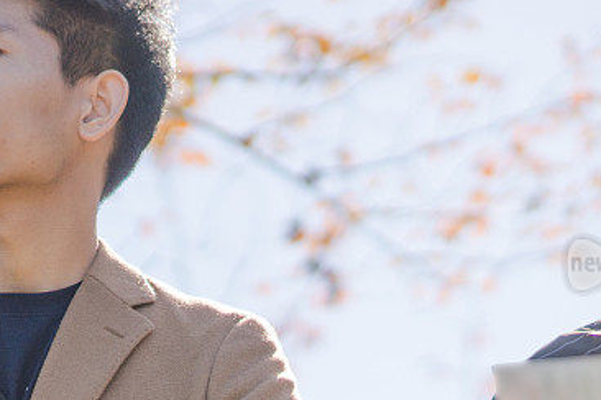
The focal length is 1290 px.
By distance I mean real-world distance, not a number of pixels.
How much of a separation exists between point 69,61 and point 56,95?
12cm

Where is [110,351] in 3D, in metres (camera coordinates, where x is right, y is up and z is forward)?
(-0.40, -0.32, 2.70)

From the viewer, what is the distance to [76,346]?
269 cm

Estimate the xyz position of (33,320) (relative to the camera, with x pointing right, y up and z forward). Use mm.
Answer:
(-588, -266, 2823)

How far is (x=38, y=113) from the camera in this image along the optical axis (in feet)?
9.55

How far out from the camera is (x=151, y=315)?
9.34ft

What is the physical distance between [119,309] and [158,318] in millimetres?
91

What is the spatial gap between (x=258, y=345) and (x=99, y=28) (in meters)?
0.91

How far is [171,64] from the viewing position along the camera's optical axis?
3369 mm

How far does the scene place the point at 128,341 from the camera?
2.73 metres

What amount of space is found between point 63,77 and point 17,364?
700mm

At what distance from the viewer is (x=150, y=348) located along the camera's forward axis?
9.05 ft

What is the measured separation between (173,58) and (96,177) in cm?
47

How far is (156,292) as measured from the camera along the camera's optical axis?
2.93 meters

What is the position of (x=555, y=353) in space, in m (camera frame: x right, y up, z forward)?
(0.56, -0.33, 2.81)

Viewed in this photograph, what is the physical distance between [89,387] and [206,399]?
244 millimetres

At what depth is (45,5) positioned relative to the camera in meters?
3.09

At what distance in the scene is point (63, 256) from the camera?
2.93m
